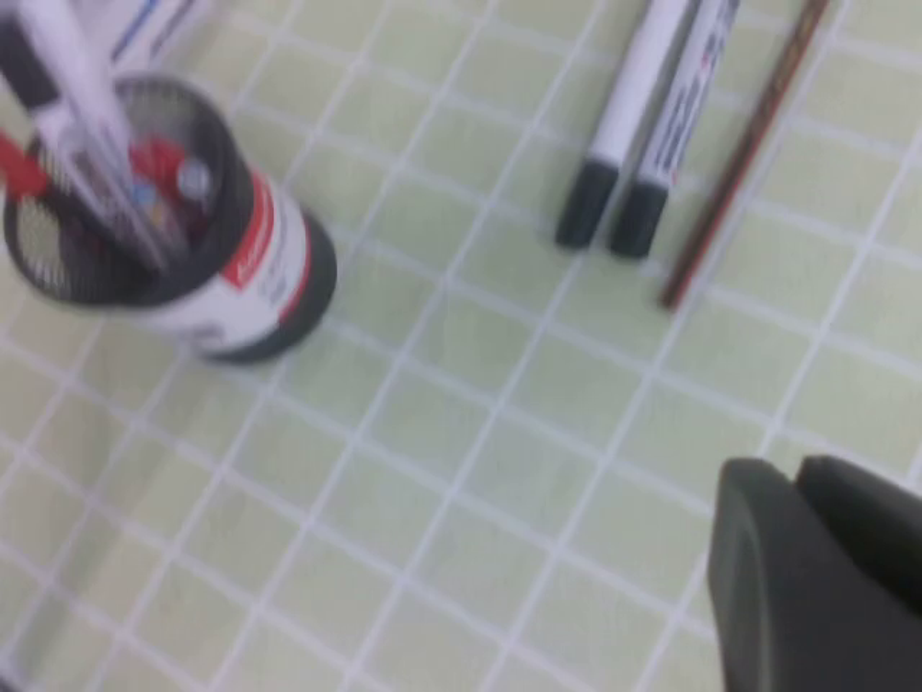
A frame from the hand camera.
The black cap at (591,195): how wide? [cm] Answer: Around 1.5cm
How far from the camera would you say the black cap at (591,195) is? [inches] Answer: Around 14.0in
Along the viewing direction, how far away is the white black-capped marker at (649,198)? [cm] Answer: Around 34.9cm
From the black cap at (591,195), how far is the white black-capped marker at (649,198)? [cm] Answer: Around 2.3cm
